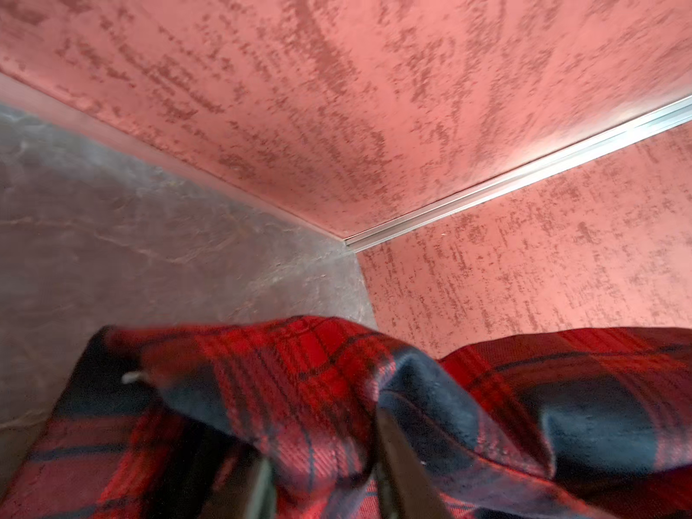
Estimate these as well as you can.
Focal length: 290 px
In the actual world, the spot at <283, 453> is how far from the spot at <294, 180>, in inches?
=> The distance is about 11.3 in.
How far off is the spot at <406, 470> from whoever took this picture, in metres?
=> It's 0.069 m away.
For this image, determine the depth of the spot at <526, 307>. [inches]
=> Roughly 24.7 in.
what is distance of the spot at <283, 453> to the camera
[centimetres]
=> Maybe 7.2 cm.
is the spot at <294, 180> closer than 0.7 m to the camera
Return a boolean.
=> True
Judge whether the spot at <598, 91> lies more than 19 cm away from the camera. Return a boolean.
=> True
